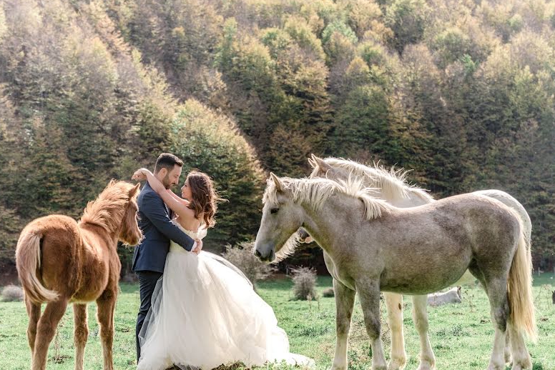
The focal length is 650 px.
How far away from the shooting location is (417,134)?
173ft

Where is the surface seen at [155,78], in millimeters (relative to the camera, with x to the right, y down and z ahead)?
(-10763, -9371, 57182)

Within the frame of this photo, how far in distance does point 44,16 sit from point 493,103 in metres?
44.0

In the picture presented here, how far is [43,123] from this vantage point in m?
44.9

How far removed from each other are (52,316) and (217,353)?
8.19 ft

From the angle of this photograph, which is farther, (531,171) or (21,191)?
(531,171)

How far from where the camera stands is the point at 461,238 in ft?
26.0

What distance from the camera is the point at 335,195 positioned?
7.90m

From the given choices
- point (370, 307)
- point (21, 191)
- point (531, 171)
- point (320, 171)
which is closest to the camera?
point (370, 307)

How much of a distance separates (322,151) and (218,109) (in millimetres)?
9098

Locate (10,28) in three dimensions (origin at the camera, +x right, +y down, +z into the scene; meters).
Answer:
(-22.92, -13.40, 55.67)

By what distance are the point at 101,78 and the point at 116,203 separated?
4265cm

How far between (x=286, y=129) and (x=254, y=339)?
151 ft

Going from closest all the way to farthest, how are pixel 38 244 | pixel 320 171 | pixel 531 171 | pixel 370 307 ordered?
pixel 38 244
pixel 370 307
pixel 320 171
pixel 531 171

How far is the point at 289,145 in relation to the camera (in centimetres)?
5071

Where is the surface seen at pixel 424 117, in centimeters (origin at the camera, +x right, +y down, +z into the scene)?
(1242, -571, 5464)

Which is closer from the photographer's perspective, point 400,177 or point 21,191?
point 400,177

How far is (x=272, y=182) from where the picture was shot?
7.73m

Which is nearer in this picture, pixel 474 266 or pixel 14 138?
pixel 474 266

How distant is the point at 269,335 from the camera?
8959 millimetres

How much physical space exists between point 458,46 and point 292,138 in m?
32.1

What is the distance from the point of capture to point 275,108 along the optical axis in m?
56.7

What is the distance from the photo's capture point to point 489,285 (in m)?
8.05
